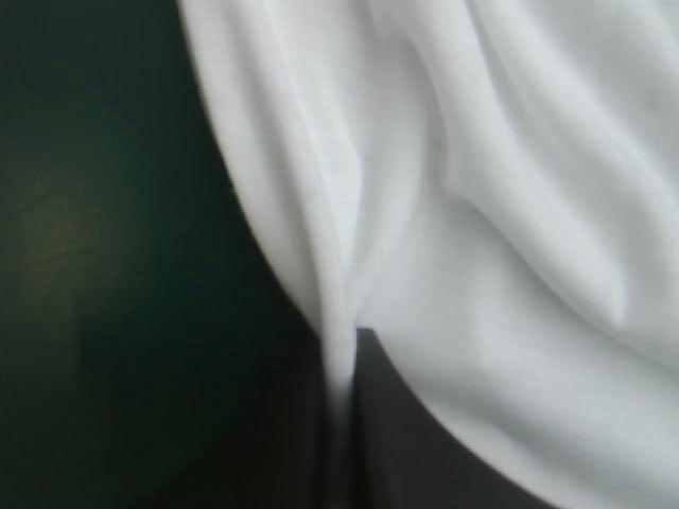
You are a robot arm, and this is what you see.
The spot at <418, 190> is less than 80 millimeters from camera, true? no
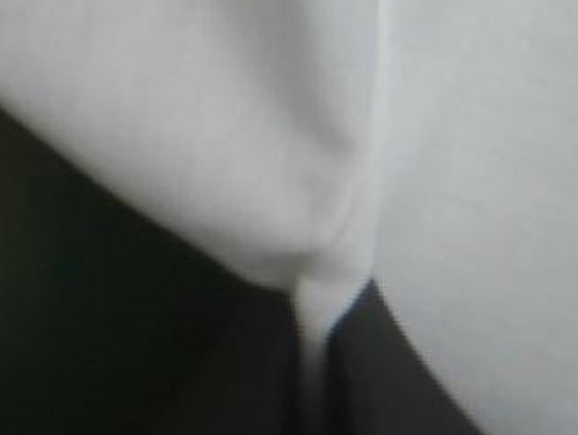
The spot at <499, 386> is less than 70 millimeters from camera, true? no
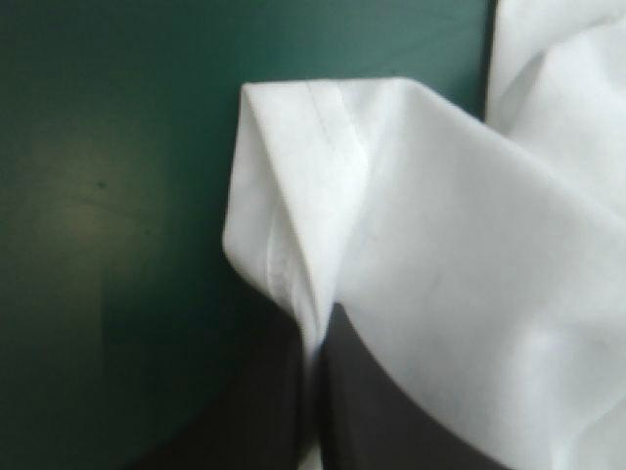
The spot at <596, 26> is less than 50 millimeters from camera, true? no
